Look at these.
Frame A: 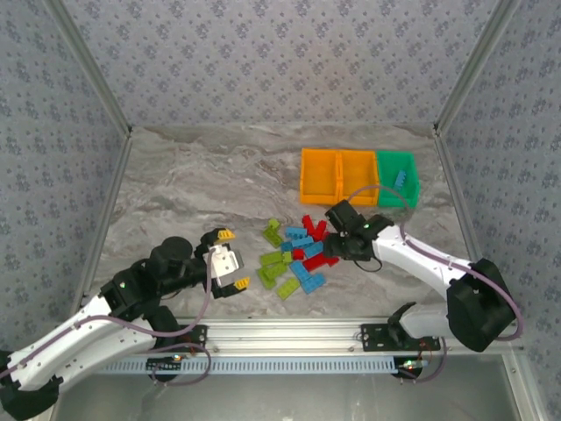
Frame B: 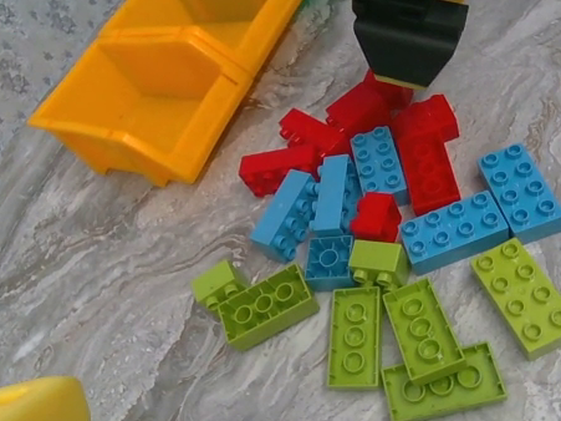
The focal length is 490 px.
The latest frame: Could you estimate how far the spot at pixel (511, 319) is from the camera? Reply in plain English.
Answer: It's about 25.9 cm away.
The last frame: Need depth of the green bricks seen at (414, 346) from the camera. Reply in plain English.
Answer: It's about 27.7 cm away.
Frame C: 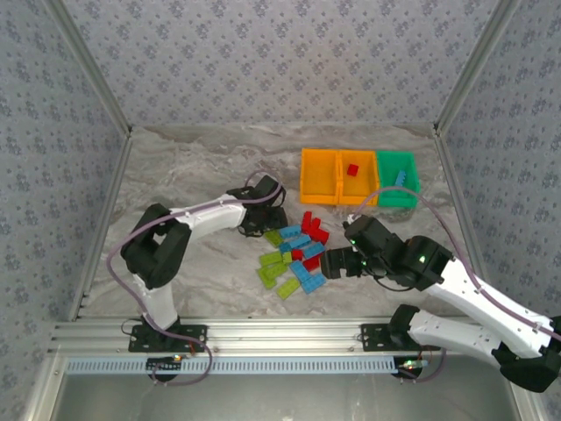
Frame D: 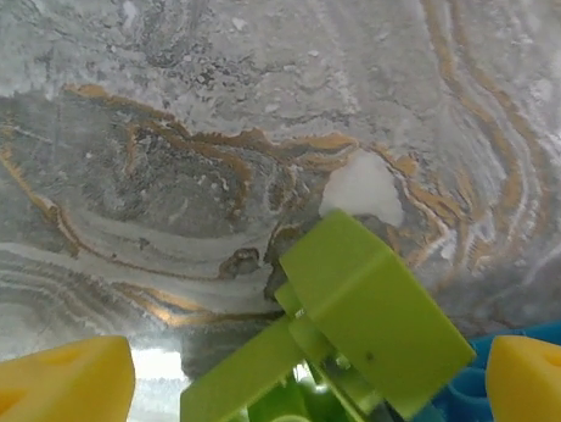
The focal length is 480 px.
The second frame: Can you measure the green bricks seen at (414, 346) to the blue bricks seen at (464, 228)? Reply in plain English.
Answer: 8.1 cm or so.
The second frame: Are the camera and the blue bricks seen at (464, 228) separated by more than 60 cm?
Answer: no
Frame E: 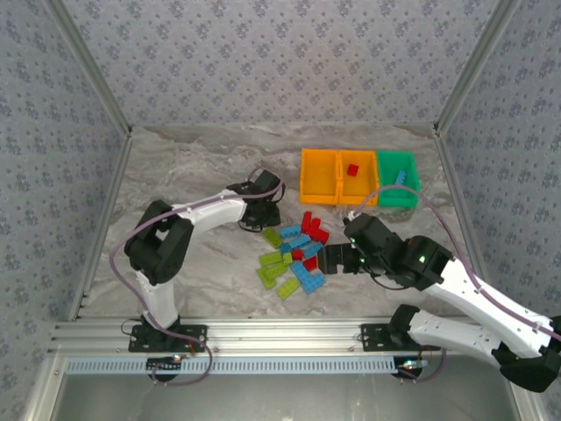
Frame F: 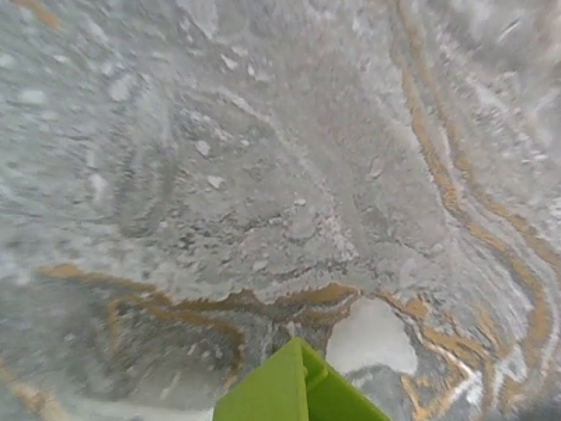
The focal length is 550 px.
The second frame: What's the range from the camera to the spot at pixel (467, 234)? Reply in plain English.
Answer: The depth is 29.4 cm.
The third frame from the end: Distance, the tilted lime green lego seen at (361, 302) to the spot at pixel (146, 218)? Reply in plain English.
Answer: ~5.0 cm
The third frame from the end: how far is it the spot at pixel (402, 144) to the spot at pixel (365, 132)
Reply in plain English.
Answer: Estimated: 1.0 cm.
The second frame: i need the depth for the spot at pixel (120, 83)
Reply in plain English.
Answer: 54.4 cm.
